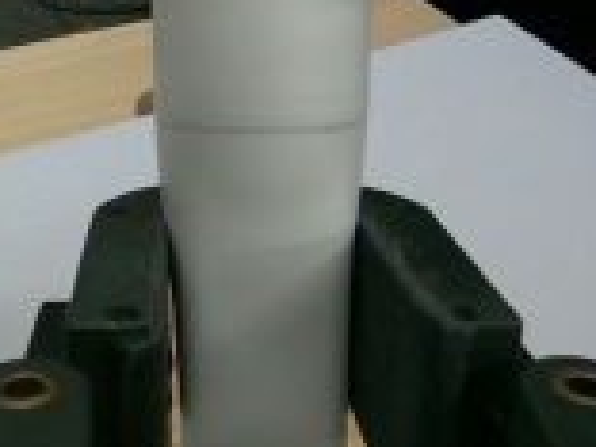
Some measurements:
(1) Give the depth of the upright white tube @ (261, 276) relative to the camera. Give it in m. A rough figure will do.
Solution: Roughly 0.08 m.
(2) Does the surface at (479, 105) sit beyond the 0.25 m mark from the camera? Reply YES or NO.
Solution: YES.
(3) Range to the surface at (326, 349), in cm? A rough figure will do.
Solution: Roughly 9 cm.
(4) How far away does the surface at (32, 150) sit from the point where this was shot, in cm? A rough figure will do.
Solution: Roughly 35 cm.
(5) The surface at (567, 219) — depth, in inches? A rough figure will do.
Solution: Roughly 17 in.
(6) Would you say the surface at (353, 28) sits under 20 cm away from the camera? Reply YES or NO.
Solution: YES.
